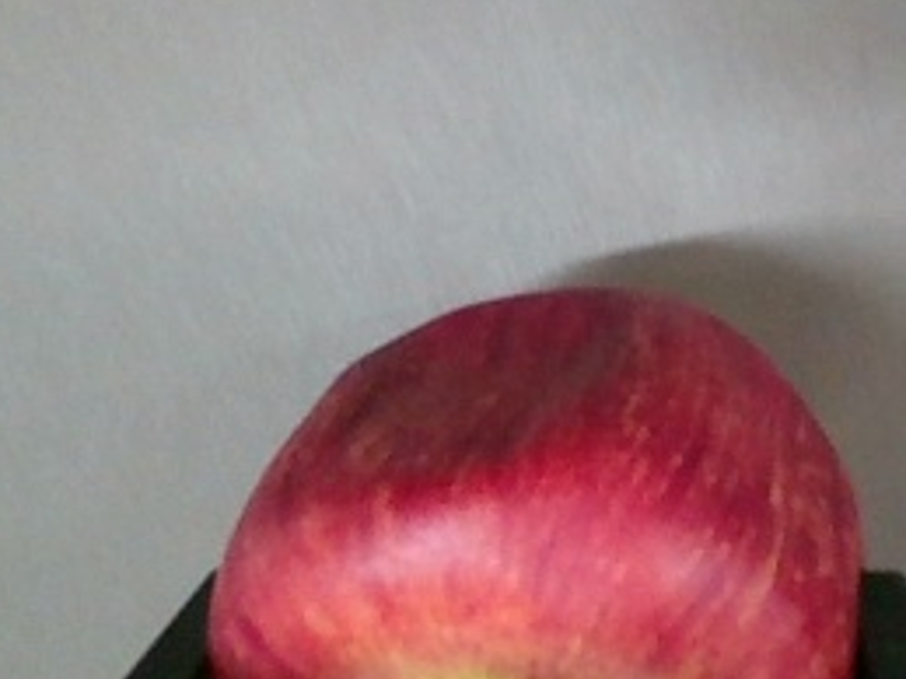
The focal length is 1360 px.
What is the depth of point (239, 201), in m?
0.201
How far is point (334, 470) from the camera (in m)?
0.131
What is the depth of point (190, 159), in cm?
20.2
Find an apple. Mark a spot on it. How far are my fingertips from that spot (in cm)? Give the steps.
Where the fingertips would meet: at (552, 674), depth ≈ 16.4 cm
Apple: at (536, 617), depth ≈ 12.1 cm
Ahead = object depth - fingertip depth = 12.1 - 16.4 = -4.3 cm
Right of the fingertips ≈ 0.1 cm
Down from the fingertips ≈ -2.2 cm
Total distance = √(ahead² + right² + down²) = √((-4.3)² + 0.1² + (-2.2)²) = 4.8 cm
